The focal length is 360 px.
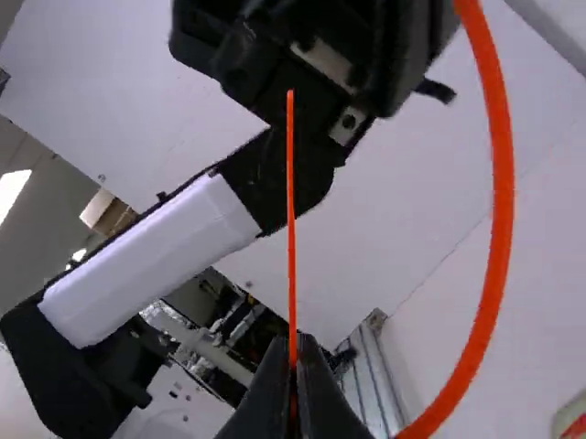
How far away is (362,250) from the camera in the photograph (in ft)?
2.565

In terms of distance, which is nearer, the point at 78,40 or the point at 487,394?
the point at 487,394

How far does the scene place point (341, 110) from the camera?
15.5cm

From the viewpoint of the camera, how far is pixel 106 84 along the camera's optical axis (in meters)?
0.710

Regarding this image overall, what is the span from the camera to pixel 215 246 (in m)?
0.244

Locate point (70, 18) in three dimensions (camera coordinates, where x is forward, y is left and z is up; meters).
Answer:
(0.681, 0.430, 0.394)

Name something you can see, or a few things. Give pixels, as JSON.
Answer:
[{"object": "cable tie", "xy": [499, 182]}]

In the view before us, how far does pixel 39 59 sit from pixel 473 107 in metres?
0.861

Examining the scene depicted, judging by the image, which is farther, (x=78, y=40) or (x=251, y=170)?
(x=78, y=40)

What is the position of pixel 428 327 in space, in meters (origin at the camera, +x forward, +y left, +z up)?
(0.673, -0.254, -0.196)

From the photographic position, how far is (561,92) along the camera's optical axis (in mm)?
686

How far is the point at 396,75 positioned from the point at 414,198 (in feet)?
2.220

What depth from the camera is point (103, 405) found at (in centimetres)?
27.1

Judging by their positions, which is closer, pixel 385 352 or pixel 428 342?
pixel 428 342

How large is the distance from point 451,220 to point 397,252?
0.131 m

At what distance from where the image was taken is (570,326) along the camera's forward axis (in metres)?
0.445

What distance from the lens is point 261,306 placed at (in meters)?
1.877

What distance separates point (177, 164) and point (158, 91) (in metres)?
0.147
